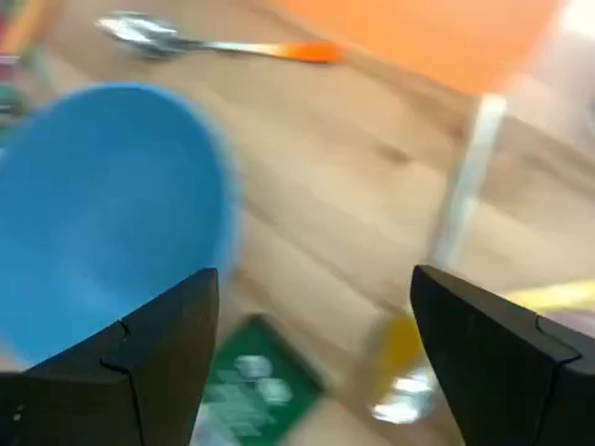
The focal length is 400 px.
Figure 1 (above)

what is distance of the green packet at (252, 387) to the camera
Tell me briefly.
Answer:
206 mm.
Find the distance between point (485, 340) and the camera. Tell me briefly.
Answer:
Its depth is about 80 mm.
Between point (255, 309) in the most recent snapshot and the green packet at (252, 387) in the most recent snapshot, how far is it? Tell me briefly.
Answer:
approx 51 mm
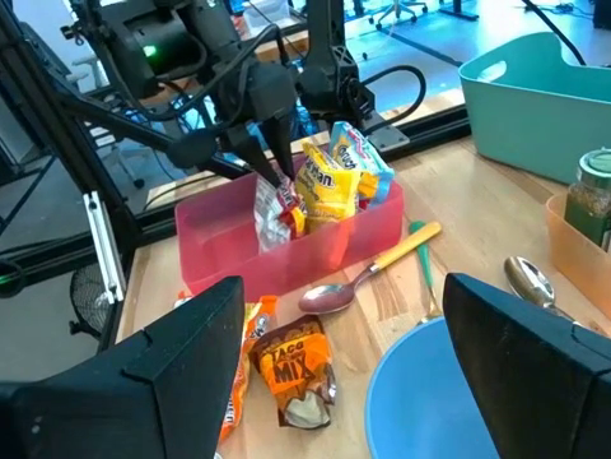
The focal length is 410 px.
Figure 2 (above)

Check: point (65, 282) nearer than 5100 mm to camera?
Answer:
Yep
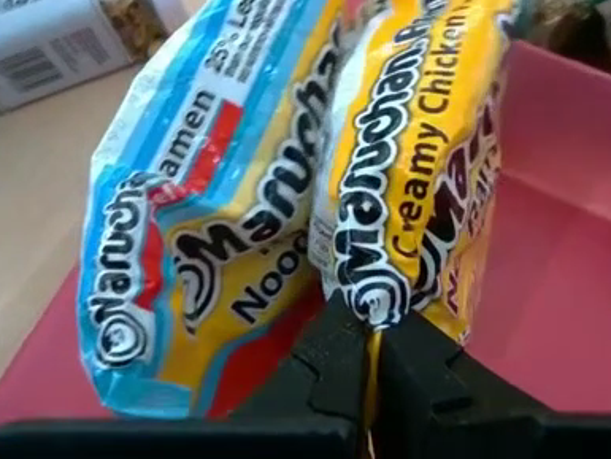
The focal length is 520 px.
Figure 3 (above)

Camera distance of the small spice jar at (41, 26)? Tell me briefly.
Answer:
That's 205 mm.
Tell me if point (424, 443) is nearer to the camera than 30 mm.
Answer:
Nope
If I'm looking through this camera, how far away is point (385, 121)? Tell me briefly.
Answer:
Roughly 101 mm from the viewpoint.
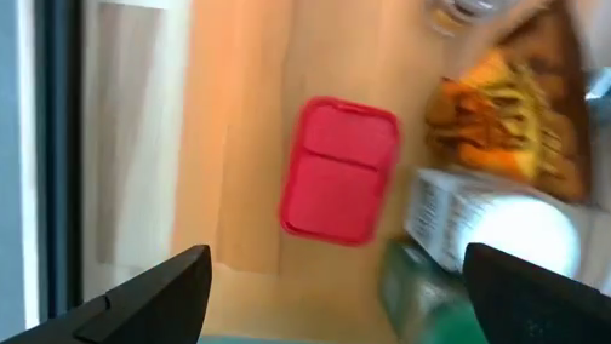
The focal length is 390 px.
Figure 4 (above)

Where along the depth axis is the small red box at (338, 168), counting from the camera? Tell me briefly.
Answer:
177 mm or so.
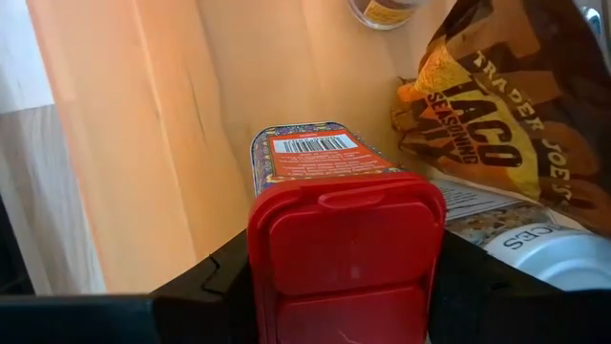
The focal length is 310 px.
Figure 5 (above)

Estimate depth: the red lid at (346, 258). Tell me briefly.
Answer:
About 69 mm from the camera.
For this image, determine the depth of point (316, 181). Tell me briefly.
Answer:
About 68 mm from the camera.
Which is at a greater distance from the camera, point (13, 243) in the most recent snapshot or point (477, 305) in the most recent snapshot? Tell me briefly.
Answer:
It's point (13, 243) in the most recent snapshot.
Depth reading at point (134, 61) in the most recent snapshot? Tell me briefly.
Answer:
It's about 163 mm away.
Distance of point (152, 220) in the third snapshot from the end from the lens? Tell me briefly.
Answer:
I'd estimate 112 mm.
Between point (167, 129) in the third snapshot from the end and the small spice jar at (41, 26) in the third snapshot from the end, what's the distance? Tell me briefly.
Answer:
Around 131 mm.
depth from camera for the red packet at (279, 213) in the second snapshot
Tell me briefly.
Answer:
That's 456 mm.
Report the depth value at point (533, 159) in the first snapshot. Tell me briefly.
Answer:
Estimated at 248 mm.
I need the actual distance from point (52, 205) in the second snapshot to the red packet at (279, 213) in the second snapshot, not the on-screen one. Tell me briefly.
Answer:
~3093 mm
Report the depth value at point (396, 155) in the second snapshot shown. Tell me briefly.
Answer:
About 627 mm from the camera.
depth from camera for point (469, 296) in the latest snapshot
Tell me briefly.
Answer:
Close to 67 mm.
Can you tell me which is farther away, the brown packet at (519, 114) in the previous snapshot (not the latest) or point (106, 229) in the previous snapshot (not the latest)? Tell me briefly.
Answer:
My answer is point (106, 229) in the previous snapshot (not the latest).
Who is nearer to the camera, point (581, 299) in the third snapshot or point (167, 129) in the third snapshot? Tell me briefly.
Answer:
Point (167, 129) in the third snapshot is closest.
